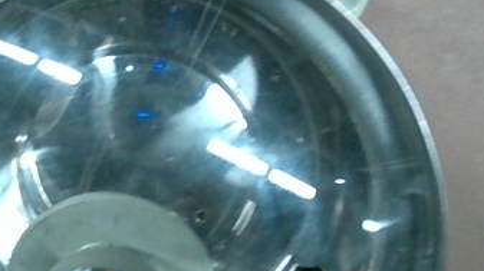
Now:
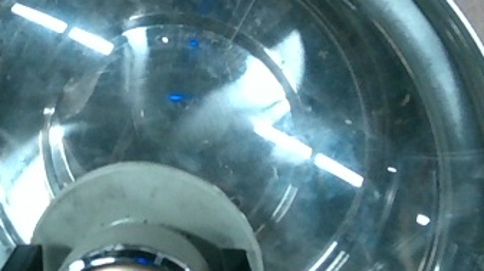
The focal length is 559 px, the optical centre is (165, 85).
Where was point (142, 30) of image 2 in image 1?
[109, 59]
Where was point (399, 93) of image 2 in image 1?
[341, 115]
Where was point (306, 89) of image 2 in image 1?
[260, 110]
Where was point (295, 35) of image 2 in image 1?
[248, 61]
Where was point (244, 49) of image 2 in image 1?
[203, 75]
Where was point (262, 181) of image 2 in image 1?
[223, 197]
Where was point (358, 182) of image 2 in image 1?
[310, 194]
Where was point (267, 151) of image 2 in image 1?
[226, 169]
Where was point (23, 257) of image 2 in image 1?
on the gripper
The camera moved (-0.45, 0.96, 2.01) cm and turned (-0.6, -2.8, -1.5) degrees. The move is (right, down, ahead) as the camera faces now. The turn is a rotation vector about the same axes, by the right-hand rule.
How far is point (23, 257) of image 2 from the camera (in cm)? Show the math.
Match in image 1: it moves with the camera, so can't triangulate
Depth by eye: about 14.9 cm
